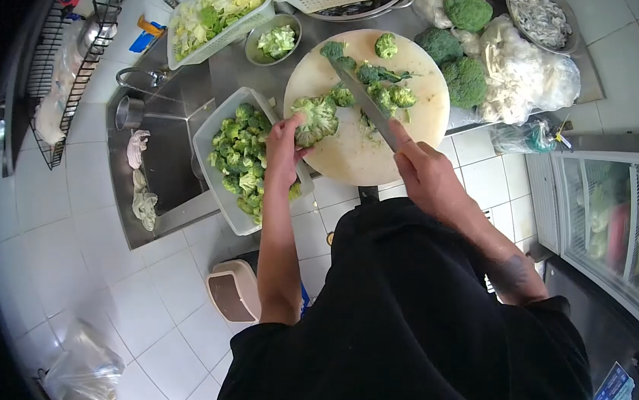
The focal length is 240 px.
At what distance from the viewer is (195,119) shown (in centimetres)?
113.2

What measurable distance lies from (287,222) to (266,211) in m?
0.042

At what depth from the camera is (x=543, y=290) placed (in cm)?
22.9

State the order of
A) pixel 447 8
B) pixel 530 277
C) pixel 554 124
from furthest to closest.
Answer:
pixel 554 124, pixel 447 8, pixel 530 277

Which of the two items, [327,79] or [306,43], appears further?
[306,43]

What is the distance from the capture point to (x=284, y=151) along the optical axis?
395mm

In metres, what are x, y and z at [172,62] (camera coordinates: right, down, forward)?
(-0.421, -0.372, 0.479)

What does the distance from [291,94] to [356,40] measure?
19.5cm

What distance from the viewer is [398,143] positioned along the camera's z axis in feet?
1.015

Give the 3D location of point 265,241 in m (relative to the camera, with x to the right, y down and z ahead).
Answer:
(-0.094, 0.070, 0.397)

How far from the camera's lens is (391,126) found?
310 millimetres

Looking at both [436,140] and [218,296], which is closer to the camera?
[436,140]

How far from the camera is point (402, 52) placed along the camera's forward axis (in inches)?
16.50

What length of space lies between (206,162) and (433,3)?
0.767m

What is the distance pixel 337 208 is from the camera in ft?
4.686

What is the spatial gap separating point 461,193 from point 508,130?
0.771m

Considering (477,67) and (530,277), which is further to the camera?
(477,67)

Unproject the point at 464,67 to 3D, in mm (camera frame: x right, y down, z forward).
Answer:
(305, -293, 382)

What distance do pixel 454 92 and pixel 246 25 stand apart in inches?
20.79

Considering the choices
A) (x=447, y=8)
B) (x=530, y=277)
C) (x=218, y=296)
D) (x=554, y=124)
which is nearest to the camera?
(x=530, y=277)

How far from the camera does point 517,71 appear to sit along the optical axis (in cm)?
33.3

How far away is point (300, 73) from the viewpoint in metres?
0.486

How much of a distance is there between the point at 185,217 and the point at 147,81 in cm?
58.9
